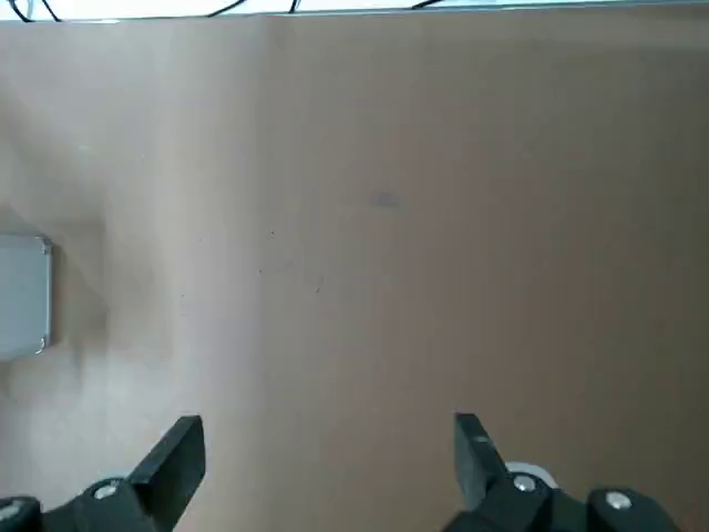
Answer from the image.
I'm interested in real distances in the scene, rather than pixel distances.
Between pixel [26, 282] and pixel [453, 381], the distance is 23.1 inches.
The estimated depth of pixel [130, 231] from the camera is 23.8 inches.
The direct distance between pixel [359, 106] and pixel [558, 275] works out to 14.2 inches.
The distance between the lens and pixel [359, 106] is 23.3 inches.
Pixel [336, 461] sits 23.9 inches from the camera.
